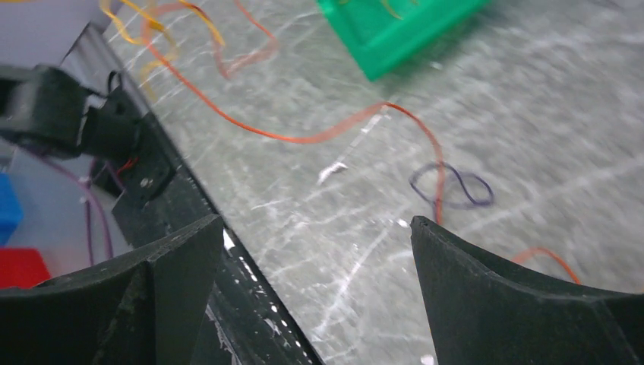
### So how far away from us is the point at <351, 290> in this picture, in cm? No need to be exact. Return JSON.
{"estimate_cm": 29}

### Of the point at <302, 287> and the point at <119, 331>, which is a longer way from the camera? Return JSON.
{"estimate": "point at <302, 287>"}

### Let me check the distance from the point at <419, 341> to the point at <351, 290>. (Unit: cm) No need to be exact. Return JSON.
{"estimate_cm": 7}

### nearer the camera? the point at <419, 341> or the point at <312, 87>
Return JSON.
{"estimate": "point at <419, 341>"}

### Depth-wise, how much farther is the point at <273, 284> than the point at <377, 315>, in cm? No need to be exact. Return JSON.
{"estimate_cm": 5}

